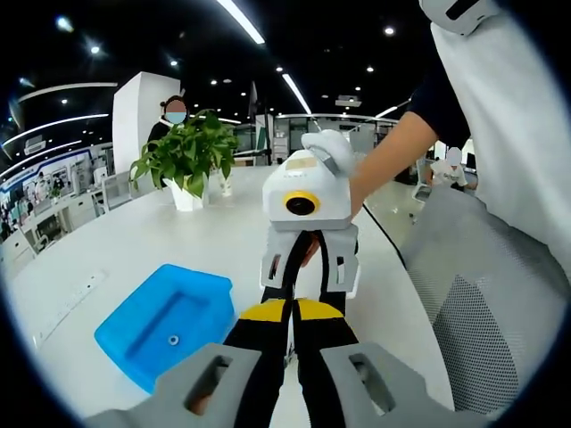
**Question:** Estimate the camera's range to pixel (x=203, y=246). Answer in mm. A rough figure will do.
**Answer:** 378mm.

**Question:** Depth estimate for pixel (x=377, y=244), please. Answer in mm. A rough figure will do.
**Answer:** 368mm.

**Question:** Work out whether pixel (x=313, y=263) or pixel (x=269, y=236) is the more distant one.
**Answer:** Pixel (x=313, y=263).

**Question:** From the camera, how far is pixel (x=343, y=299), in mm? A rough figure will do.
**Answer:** 141mm.

